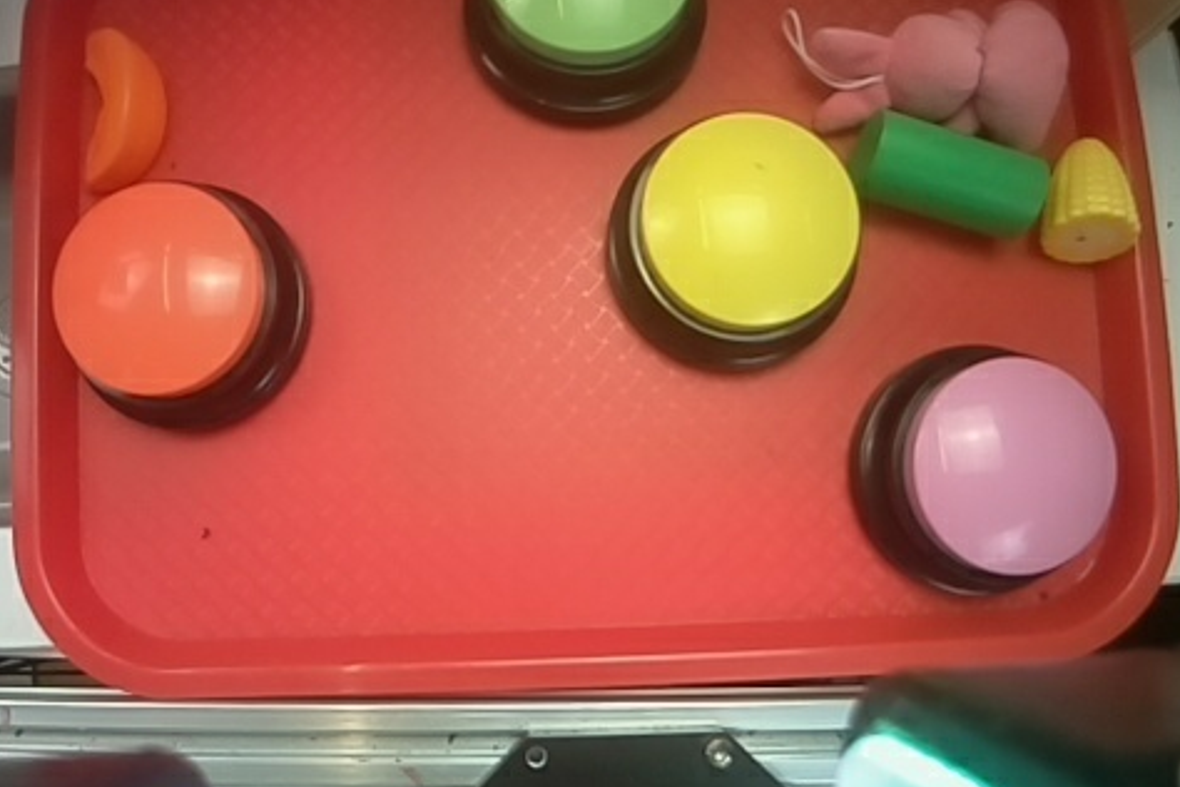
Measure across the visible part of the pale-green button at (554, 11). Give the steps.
Real size: about 8.1 cm
Edge pixels: (469, 11), (703, 11)
Apparent size = 703 - 469 = 234 px
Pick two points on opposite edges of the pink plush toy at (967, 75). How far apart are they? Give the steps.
Real size: about 8.5 cm
Edge pixels: (817, 75), (1066, 75)
Apparent size = 1066 - 817 = 249 px
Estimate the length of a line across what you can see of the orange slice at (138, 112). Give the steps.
Real size: about 2.4 cm
Edge pixels: (99, 111), (169, 113)
Apparent size = sqrt((169 - 99)^2 + (113 - 111)^2) = 70 px
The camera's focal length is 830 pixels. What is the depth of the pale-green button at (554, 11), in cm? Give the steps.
Depth = focal length * real size / apparent size = 830 * 8.1 / 234 = 28.7 cm
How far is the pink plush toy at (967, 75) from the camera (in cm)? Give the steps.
Depth = focal length * real size / apparent size = 830 * 8.5 / 249 = 28.3 cm
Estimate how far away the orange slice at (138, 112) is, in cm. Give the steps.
Depth = focal length * real size / apparent size = 830 * 2.4 / 70 = 28.5 cm
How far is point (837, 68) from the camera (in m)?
0.286
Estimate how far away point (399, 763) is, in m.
0.290
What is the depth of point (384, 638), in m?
0.291
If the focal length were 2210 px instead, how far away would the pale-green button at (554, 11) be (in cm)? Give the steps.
Depth = focal length * real size / apparent size = 2210 * 8.1 / 234 = 76.5 cm
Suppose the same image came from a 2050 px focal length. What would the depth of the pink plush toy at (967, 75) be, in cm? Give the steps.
Depth = focal length * real size / apparent size = 2050 * 8.5 / 249 = 70.0 cm
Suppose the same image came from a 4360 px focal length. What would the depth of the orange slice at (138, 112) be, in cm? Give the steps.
Depth = focal length * real size / apparent size = 4360 * 2.4 / 70 = 149.5 cm
